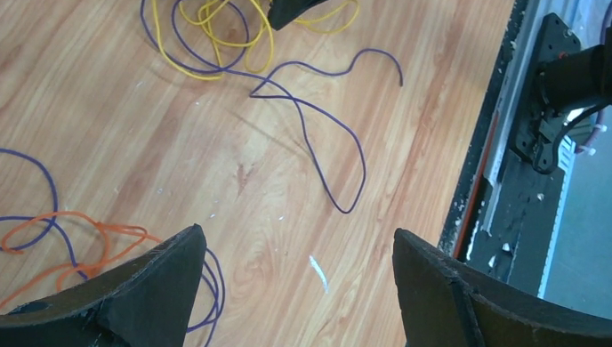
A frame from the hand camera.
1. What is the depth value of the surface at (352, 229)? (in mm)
Approx. 331mm.
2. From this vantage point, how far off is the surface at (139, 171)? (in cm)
Approx. 25.8cm.
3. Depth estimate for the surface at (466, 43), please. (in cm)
Approx. 42.6cm.
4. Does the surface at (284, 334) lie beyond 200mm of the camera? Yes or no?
Yes.
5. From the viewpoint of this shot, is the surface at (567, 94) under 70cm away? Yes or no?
Yes.
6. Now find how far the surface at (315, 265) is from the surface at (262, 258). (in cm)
Approx. 4.6cm.
